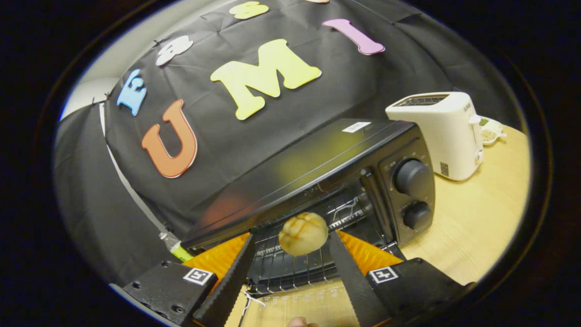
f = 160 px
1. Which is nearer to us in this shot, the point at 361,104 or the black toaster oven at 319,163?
The black toaster oven at 319,163
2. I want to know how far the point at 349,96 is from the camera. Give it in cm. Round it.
Roughly 48 centimetres
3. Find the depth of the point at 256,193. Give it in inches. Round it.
Roughly 7 inches
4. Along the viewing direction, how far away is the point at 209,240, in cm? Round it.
Roughly 14 centimetres
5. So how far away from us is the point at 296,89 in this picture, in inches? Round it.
Roughly 19 inches
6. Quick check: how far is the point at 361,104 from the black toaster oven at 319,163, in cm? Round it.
Roughly 45 centimetres
